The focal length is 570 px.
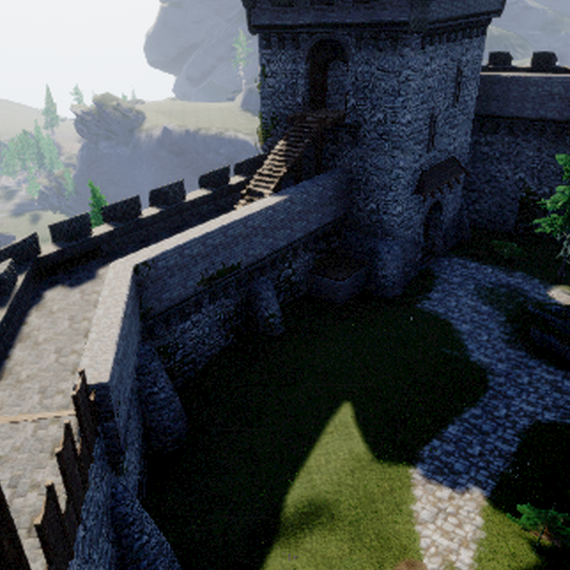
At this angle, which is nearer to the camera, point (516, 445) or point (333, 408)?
point (516, 445)

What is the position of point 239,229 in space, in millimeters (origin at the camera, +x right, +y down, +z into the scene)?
(-2271, -2518, 27161)

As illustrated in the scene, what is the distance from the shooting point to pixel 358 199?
34.7 m

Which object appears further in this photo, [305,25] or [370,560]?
[305,25]

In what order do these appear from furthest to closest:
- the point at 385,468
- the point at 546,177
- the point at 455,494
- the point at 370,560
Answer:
the point at 546,177
the point at 385,468
the point at 455,494
the point at 370,560

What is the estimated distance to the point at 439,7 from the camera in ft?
98.4

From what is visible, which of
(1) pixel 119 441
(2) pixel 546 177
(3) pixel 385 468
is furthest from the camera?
(2) pixel 546 177

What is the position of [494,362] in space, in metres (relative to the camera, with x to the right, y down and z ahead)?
(9.73, 3.79, 27.64)

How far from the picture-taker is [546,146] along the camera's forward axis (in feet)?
136

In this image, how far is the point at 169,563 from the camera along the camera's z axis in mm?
17583

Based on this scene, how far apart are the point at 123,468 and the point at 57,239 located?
11.5 m

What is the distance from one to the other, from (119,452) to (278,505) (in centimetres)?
763

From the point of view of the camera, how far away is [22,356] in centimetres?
1806

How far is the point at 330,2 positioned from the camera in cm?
3082

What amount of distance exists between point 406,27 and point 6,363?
24113 millimetres

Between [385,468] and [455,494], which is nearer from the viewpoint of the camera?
[455,494]

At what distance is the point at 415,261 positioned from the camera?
36.9 m

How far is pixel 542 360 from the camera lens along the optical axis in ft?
90.6

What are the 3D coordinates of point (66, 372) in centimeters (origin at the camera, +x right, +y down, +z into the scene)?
(-699, 283, 1721)

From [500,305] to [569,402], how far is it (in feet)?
31.2

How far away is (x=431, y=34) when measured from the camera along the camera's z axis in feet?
99.3

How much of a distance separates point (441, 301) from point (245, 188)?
12910mm

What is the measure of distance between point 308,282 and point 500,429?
14.5 meters
